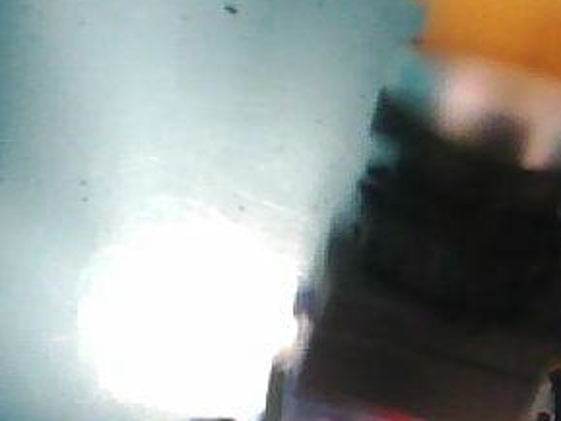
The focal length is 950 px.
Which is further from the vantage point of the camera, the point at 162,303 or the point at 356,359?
the point at 162,303

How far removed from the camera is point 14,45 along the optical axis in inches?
6.17

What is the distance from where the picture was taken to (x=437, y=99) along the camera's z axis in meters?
0.11

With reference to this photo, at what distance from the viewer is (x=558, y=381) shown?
126 mm

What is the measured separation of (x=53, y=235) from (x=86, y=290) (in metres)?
0.01

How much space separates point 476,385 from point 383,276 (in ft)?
0.06

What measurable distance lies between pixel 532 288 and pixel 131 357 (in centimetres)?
8.2

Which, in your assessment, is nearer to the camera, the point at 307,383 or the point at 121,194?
the point at 307,383

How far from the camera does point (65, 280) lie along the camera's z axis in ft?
0.55

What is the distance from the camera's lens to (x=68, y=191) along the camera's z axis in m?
0.16

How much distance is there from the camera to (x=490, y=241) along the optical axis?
0.362 feet

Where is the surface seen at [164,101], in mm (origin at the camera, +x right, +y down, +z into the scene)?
(-18, -17, 155)

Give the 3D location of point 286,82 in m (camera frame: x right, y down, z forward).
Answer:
(0.001, -0.020, 0.151)

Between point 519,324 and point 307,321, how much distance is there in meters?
0.03

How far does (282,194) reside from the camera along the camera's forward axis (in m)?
0.16

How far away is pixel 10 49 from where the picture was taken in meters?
0.16

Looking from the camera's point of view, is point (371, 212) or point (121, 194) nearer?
point (371, 212)

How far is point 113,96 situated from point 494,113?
0.228ft

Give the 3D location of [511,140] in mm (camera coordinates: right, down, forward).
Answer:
(27, -8, 109)

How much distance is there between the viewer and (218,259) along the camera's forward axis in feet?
0.53
